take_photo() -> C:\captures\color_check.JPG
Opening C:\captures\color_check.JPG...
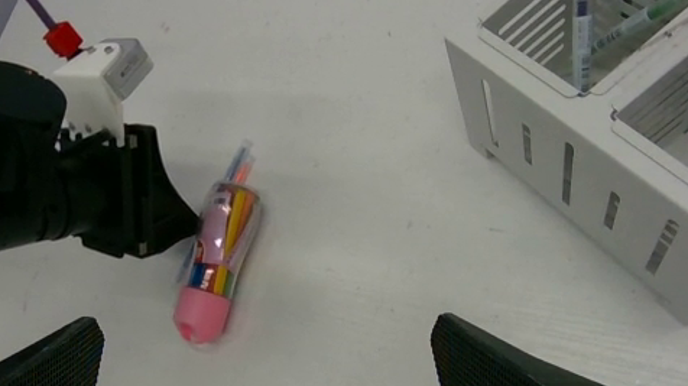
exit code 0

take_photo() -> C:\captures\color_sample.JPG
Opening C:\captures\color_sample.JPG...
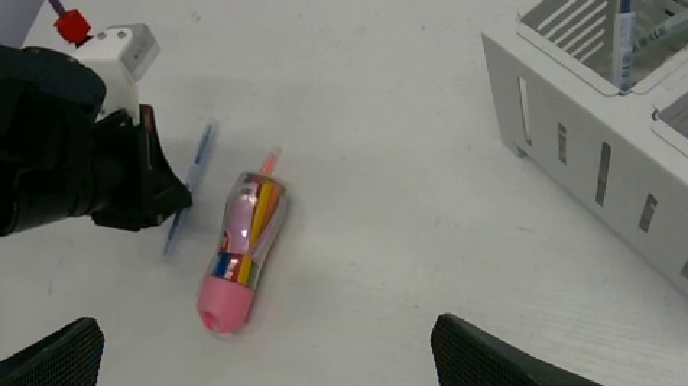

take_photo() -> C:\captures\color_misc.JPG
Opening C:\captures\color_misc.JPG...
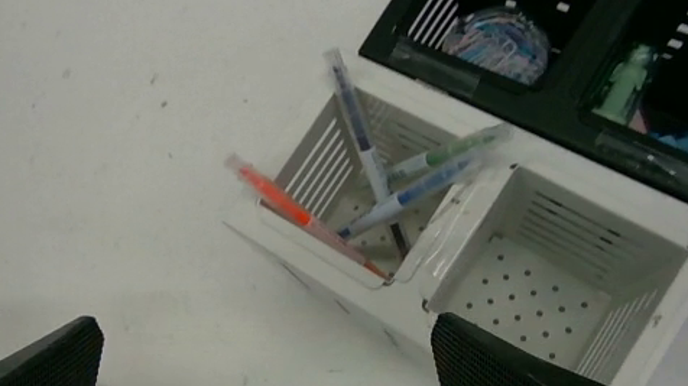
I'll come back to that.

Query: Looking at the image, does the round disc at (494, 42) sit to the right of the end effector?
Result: yes
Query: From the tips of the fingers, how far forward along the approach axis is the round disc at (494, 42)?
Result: 214 mm
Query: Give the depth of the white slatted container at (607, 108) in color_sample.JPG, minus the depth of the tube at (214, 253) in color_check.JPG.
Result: -183 mm
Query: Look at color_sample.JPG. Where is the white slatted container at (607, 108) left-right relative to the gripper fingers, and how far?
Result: right by 166 mm
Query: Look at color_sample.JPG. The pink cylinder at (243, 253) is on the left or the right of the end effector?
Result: left
